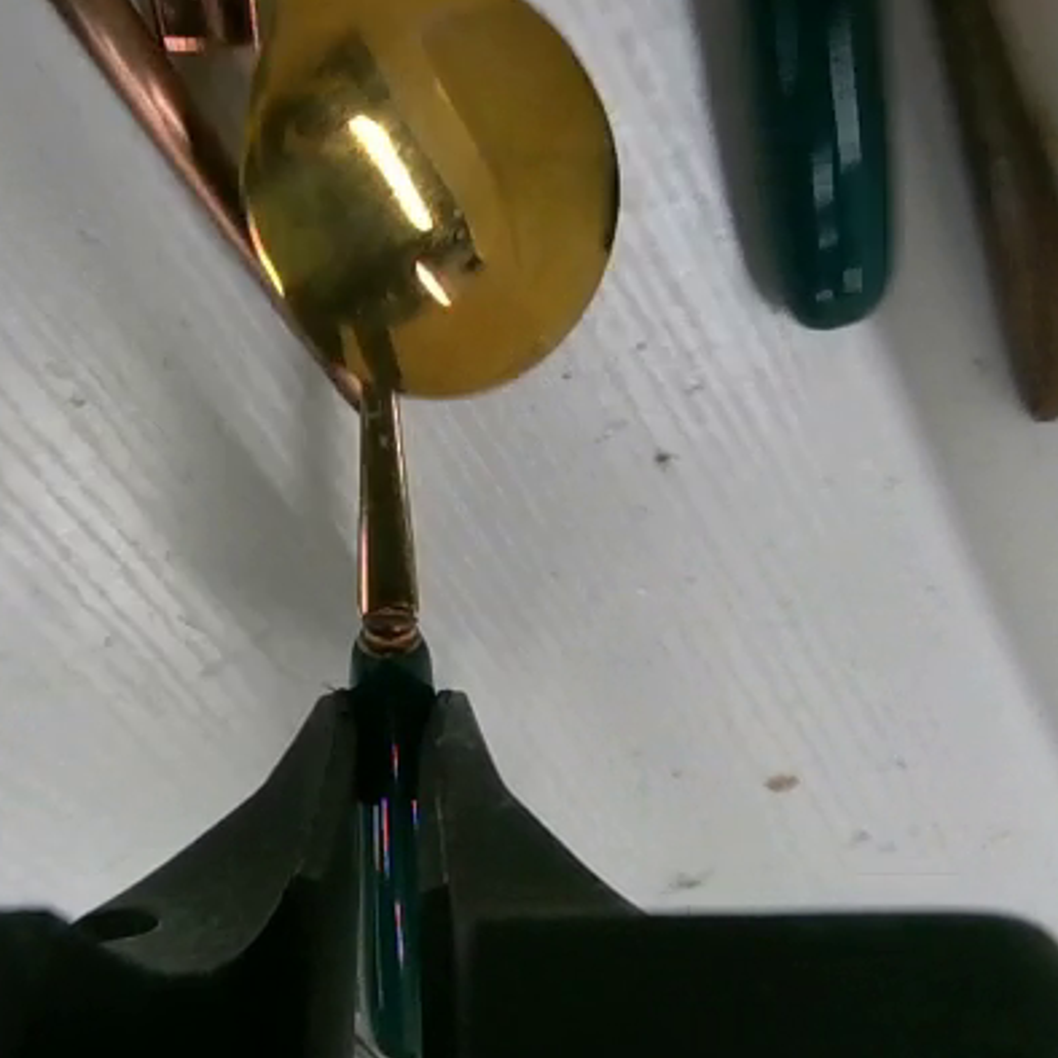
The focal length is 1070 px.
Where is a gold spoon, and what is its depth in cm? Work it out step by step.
Location: (428, 162)
Endpoints: (242, 159), (615, 168)
Size in pixels = √((615 − 242)² + (168 − 159)²) = 373 px
Actual size ≈ 3.9 cm
Distance from the camera = focal length × actual size ÷ size in pixels = 1070 × 3.9 ÷ 373 = 11.2 cm
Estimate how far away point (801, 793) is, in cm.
19.8
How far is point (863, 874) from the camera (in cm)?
21.1
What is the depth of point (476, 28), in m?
0.10
